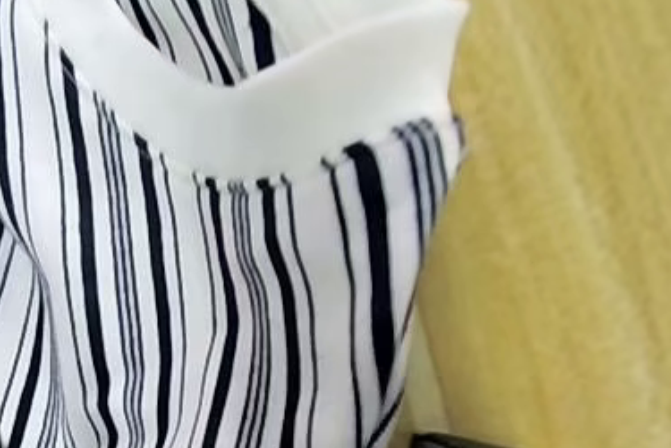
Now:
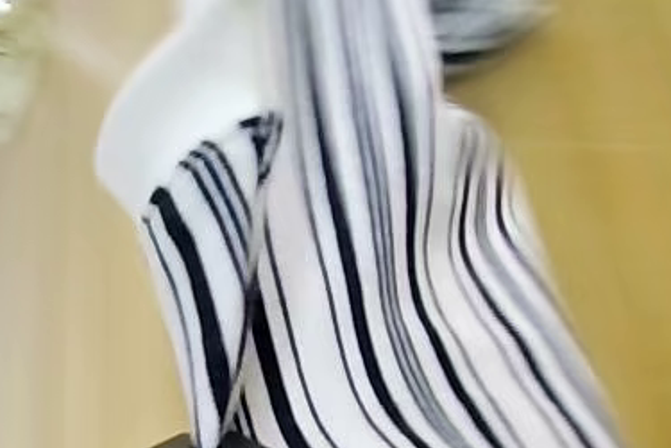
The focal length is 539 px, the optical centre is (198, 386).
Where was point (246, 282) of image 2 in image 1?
moved
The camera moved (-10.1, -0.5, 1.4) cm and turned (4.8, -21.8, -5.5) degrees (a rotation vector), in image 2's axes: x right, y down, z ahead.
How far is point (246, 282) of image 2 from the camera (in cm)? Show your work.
In image 1: it moved, so can't triangulate
Depth by eye ~ 10.1 cm
